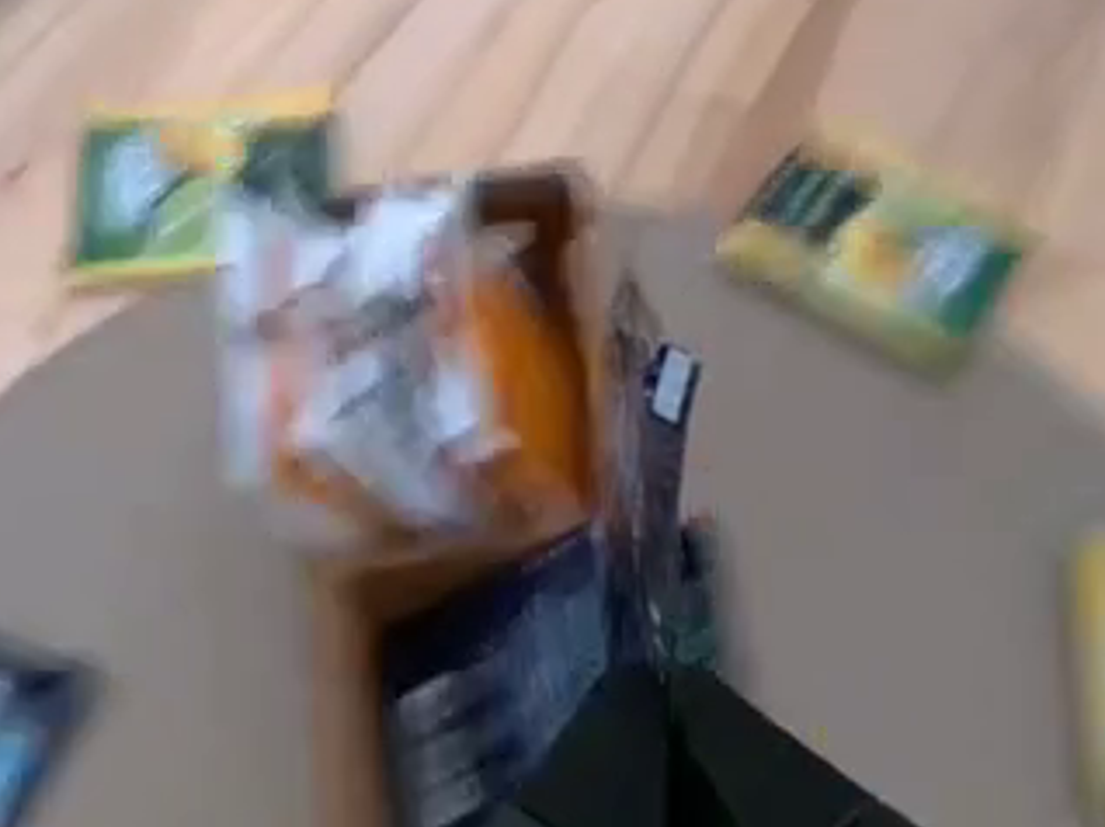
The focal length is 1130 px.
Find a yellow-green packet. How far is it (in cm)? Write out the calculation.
Position in the image: (158, 158)
Edges: (77, 203), (336, 173)
Span in the image = √((336 - 77)² + (203 - 173)²) = 261 px
Physical span ≈ 7.5 cm
Depth = focal length · physical span / span in the image = 1130 · 7.5 / 261 = 32.5 cm
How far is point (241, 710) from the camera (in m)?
0.263
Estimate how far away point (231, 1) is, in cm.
36.4
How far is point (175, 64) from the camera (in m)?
0.352
